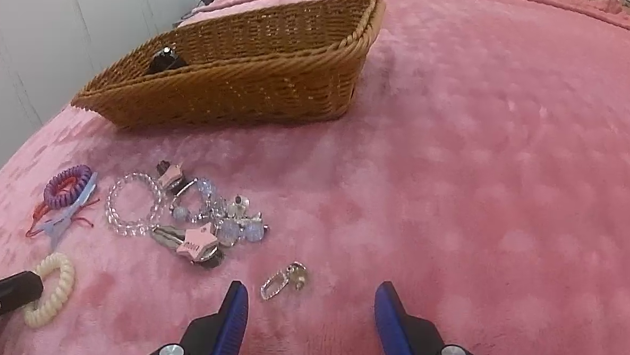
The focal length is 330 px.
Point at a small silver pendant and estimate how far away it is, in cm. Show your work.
Location: (284, 282)
Endpoints: (261, 287), (308, 272)
Span in the image = sqrt((308 - 261)^2 + (287 - 272)^2) = 49 px
Real span: about 2.2 cm
Distance from the camera = focal length * real span / span in the image = 330 * 2.2 / 49 = 14.8 cm
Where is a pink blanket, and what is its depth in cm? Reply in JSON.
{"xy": [527, 185], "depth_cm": 15.8}
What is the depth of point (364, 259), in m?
0.144
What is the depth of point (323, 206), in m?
0.171
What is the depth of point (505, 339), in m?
0.105
